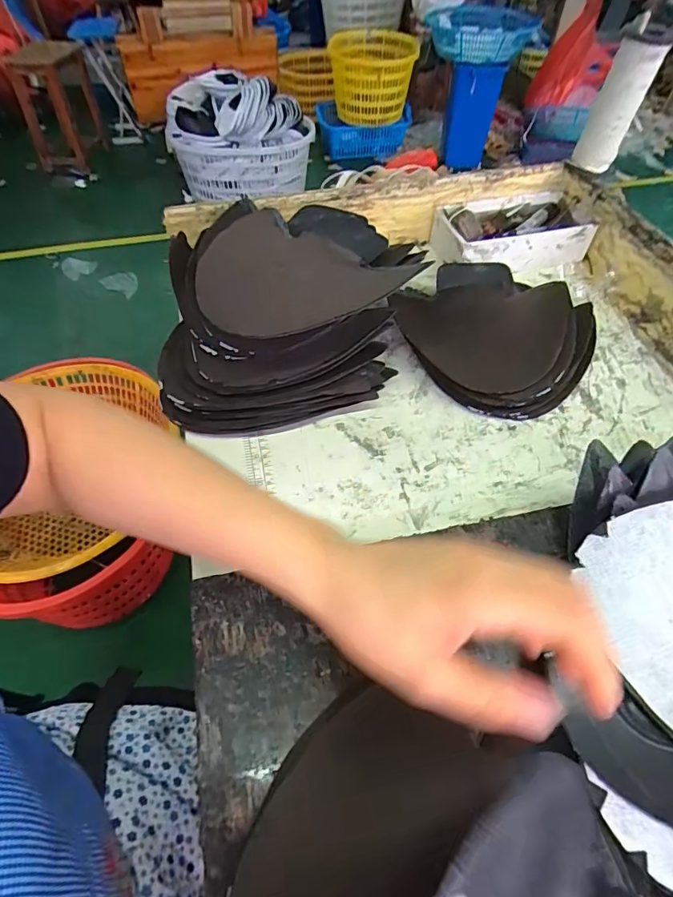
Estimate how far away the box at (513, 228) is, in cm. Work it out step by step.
Opposite edges: (429, 246), (597, 225)
Physical span ≈ 22.0 cm
Span in pixels = sqrt((597 - 429)^2 + (246 - 225)^2) = 169 px
Focal length ≈ 470 px
Distance from the camera = focal length * physical span / span in pixels = 470 * 22.0 / 169 = 61.2 cm
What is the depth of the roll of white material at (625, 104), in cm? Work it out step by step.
Opposite edges: (646, 42), (583, 170)
Physical span ≈ 17.0 cm
Span in pixels = sqrt((646 - 583)^2 + (170 - 42)^2) = 143 px
Distance from the camera = focal length * physical span / span in pixels = 470 * 17.0 / 143 = 55.9 cm
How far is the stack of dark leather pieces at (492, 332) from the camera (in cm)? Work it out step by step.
Opposite edges: (393, 318), (595, 318)
Physical span ≈ 22.2 cm
Span in pixels = 595 - 393 = 202 px
Distance from the camera = focal length * physical span / span in pixels = 470 * 22.2 / 202 = 51.7 cm
